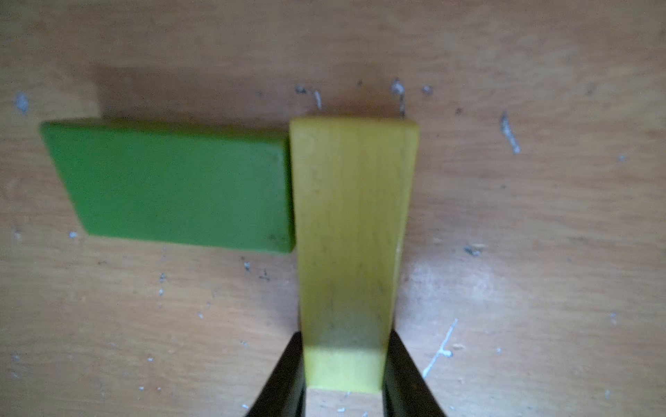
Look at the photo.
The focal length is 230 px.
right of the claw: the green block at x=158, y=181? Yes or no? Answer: no
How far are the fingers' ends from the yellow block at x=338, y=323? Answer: Roughly 2.7 centimetres.
